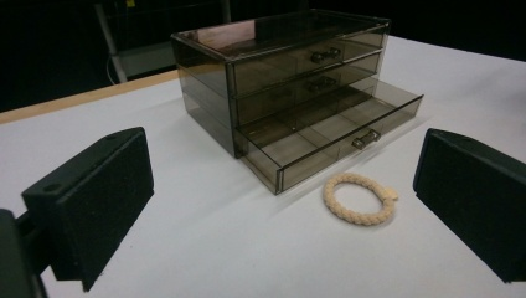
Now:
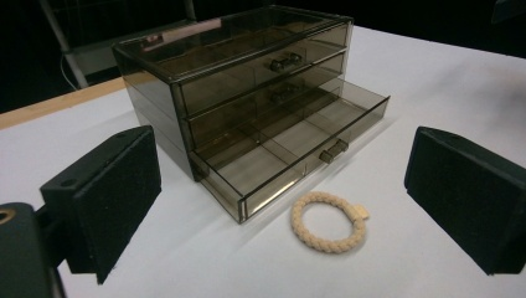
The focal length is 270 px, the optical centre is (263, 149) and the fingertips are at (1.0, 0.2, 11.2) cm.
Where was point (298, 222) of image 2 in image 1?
[330, 197]
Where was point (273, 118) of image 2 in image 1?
[309, 109]
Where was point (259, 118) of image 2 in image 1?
[297, 108]
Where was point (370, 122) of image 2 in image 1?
[401, 119]
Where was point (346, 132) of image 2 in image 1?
[378, 124]
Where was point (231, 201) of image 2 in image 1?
[268, 176]
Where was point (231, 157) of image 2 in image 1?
[269, 139]
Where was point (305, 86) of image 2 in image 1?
[341, 81]
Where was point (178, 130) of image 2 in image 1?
[226, 109]
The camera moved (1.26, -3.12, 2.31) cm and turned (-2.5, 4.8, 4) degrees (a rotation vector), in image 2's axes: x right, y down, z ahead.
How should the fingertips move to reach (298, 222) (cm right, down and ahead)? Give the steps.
In image 1: (330, 197)
Lens distortion: small
Corrected for the turn = (330, 197) rotated by (2.5, -4.8, -4) degrees = (309, 180)
Shift in y = 180 - 222 = -42 px
Pixels from centre = 180 - 149 = 31 px
Depth = (focal length * move down - pixels from centre * move ahead) / shift = (270 * (-3.12) - 31 * 2.31) / (-42) = (-842.4 - 71.61) / (-42) = -914.01 / (-42) = 21.8 cm
Right of the camera = (x - centre x) * depth / focal length = (298 - 263) * 21.8 / 270 = 2.8 cm
Down from the camera = (y - centre y) * depth / focal length = (222 - 149) * 21.8 / 270 = 5.9 cm
From the fingertips = (right, down, depth) - fingertips = (2.8, 5.9, 21.8) - (1.0, 0.2, 11.2) = (1.8, 5.7, 10.6) cm
Would the fingertips close on that exact spot? no
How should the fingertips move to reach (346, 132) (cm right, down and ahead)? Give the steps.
In image 1: (378, 124)
Lens distortion: small
Corrected for the turn = (378, 124) rotated by (2.5, -4.8, -4) degrees = (350, 106)
Shift in y = 106 - 132 = -26 px
Pixels from centre = 106 - 149 = -43 px
Depth = (focal length * move down - pixels from centre * move ahead) / shift = (270 * (-3.12) - (-43) * 2.31) / (-26) = (-842.4 - (-99.33)) / (-26) = -743.07 / (-26) = 28.6 cm
Right of the camera = (x - centre x) * depth / focal length = (346 - 263) * 28.6 / 270 = 8.8 cm
Down from the camera = (y - centre y) * depth / focal length = (132 - 149) * 28.6 / 270 = -1.8 cm
From the fingertips = (right, down, depth) - fingertips = (8.8, -1.8, 28.6) - (1.0, 0.2, 11.2) = (7.8, -2.0, 17.4) cm
Would the fingertips close on that exact spot? no
